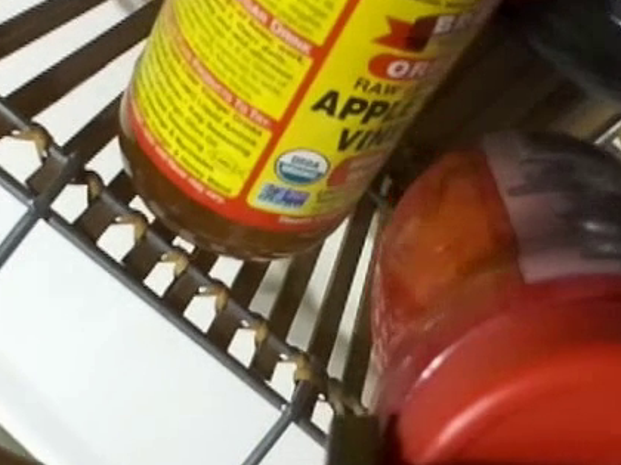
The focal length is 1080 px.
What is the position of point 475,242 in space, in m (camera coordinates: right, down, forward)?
(0.028, 0.002, 0.182)

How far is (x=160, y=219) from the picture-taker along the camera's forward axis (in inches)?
11.99

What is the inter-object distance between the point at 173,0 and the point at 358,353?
0.131 m

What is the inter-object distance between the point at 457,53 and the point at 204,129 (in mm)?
64

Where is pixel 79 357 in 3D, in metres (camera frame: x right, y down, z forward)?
(-0.090, 0.050, 0.431)

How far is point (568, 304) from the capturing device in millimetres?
148

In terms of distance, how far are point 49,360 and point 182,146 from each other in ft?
0.597

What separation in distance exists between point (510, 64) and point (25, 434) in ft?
0.811

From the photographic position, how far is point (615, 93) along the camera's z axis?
28.9 centimetres

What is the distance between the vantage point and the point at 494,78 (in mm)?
358

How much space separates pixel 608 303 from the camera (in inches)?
5.76

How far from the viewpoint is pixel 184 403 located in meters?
0.439

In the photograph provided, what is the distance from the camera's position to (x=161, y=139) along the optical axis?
11.21 inches

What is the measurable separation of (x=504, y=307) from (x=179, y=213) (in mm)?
157

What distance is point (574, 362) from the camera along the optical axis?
13.9cm

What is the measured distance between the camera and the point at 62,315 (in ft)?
1.382

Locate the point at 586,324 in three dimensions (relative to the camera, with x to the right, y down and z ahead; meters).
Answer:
(0.037, 0.012, 0.143)
